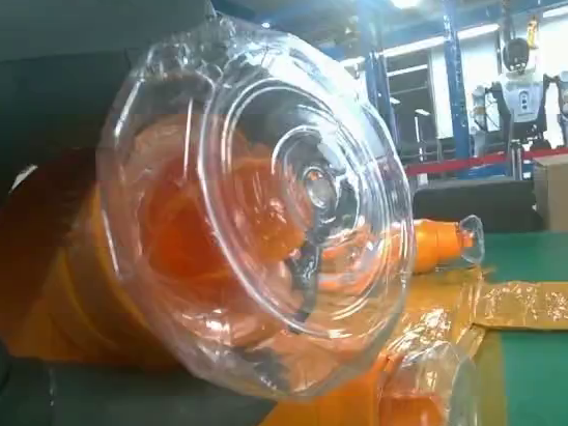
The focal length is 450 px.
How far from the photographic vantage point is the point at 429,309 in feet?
1.478

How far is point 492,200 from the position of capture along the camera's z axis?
2.718ft

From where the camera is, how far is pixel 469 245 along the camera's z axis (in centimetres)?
58.4

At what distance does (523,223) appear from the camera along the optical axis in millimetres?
813

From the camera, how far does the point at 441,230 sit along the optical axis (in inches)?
23.22

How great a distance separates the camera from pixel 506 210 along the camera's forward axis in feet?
2.694

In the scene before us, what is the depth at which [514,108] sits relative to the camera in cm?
324.2
